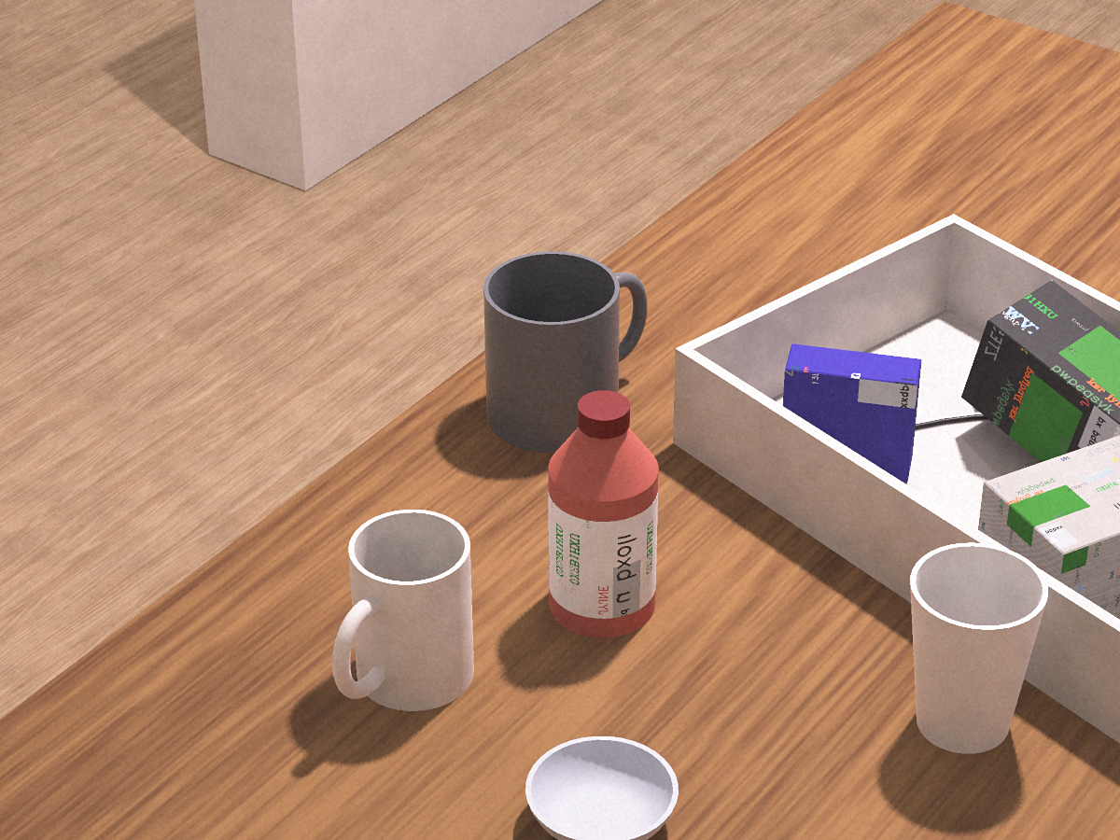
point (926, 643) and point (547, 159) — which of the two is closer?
point (926, 643)

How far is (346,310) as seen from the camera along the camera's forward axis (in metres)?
3.07

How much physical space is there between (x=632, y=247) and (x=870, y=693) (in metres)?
0.51

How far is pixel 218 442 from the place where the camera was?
2.85 metres

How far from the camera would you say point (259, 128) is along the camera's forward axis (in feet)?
10.80

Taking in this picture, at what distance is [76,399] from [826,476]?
60.90 inches

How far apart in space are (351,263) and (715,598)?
1.69 meters

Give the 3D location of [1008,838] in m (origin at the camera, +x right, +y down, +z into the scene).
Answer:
(0.243, 0.227, 1.373)

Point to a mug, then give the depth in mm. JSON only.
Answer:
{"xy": [553, 354], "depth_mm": 1616}

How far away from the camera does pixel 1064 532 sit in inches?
57.67

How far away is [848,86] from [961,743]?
0.80 meters

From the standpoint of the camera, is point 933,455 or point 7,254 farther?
point 7,254

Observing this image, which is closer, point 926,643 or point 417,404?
point 926,643

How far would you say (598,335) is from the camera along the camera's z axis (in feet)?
5.32

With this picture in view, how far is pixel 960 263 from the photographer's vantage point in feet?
5.79

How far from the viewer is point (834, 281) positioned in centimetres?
169.3

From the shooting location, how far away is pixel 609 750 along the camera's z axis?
4.607 ft

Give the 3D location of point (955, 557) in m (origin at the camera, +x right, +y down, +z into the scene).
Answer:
(0.222, 0.077, 1.420)
